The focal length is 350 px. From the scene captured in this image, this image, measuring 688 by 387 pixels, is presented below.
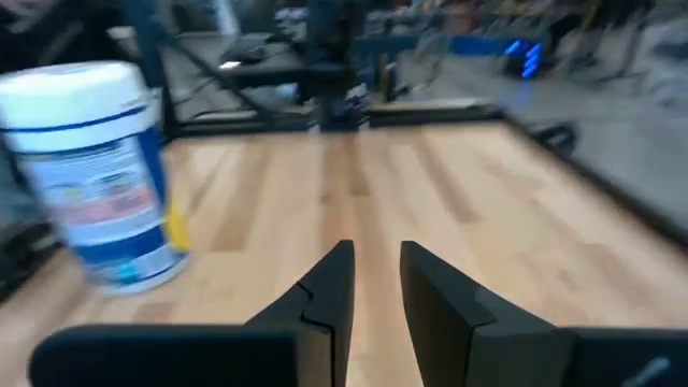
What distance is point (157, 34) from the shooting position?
650mm

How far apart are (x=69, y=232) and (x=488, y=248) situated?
1.393 feet

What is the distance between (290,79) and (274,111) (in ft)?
1.090

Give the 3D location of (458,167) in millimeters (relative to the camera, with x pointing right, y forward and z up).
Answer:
(191, 582, 46)

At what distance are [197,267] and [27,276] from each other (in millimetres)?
183

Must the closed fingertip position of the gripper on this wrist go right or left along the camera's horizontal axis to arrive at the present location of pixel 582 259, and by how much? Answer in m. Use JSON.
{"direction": "right", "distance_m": 0.251}

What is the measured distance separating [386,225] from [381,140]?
28.7 centimetres

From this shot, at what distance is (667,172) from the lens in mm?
2246

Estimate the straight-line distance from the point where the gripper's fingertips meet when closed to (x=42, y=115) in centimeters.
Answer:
29.3

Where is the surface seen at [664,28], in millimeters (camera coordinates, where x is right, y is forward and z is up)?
(3499, 3787, 1812)

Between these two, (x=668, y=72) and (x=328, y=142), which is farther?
(x=668, y=72)

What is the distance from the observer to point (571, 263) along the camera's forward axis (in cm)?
37.4

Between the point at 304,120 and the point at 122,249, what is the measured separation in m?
0.489

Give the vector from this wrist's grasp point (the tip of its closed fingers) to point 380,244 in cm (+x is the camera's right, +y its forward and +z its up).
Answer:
(3.2, 30.4, -4.1)

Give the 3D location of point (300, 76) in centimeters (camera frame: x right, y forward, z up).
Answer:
(-13.2, 105.2, 35.5)

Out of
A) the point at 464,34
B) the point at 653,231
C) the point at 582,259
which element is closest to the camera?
the point at 582,259

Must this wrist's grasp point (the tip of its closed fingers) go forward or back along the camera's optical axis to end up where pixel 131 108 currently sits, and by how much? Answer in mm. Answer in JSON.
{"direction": "forward", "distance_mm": 188}

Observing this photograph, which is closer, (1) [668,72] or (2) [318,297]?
(2) [318,297]

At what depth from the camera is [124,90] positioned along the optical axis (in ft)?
0.965

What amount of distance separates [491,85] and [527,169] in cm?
409.0

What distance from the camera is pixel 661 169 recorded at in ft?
7.514

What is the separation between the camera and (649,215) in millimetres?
423

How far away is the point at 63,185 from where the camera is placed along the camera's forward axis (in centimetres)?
28.7

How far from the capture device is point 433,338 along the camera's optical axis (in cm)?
7.6

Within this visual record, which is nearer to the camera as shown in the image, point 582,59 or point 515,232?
point 515,232

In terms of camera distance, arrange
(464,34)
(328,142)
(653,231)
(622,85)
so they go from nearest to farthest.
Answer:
(653,231) → (328,142) → (622,85) → (464,34)

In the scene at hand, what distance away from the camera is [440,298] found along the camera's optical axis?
0.071m
